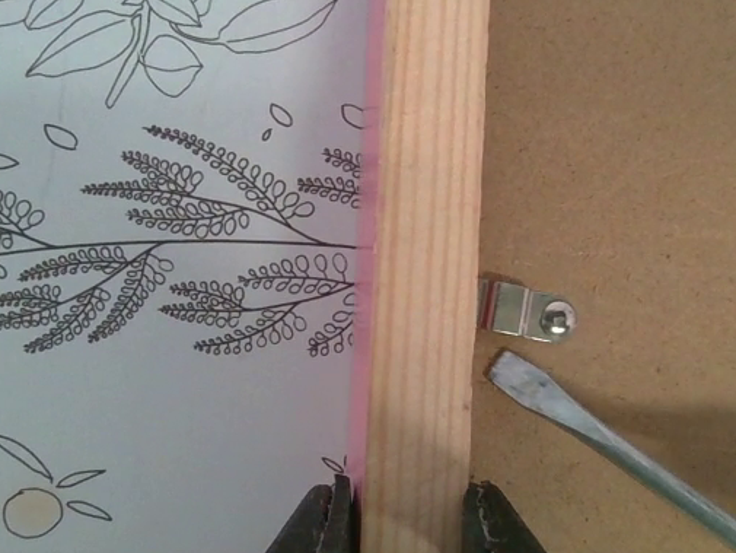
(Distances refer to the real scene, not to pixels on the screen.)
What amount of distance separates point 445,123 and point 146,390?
2.44 inches

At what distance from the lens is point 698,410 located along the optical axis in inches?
4.20

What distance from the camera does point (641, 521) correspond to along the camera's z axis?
108 millimetres

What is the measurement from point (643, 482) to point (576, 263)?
0.124 ft

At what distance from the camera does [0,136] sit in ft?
0.325

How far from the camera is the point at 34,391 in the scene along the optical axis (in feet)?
0.324

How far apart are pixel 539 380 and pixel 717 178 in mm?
48

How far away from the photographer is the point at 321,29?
107 mm

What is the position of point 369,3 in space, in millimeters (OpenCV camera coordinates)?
(0, -46, 108)

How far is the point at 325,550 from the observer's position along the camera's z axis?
6.9 centimetres

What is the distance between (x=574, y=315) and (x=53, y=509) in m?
0.088

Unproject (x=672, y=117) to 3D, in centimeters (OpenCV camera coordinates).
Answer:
(5.3, -2.7, 10.7)

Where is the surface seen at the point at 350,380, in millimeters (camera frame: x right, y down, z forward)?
(-3, 17, 106)

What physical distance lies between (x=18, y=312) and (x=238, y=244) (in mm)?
35

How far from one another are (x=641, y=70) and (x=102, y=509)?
114mm

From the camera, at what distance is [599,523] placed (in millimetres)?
106

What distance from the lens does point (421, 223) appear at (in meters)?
0.088

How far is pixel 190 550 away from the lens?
102 mm
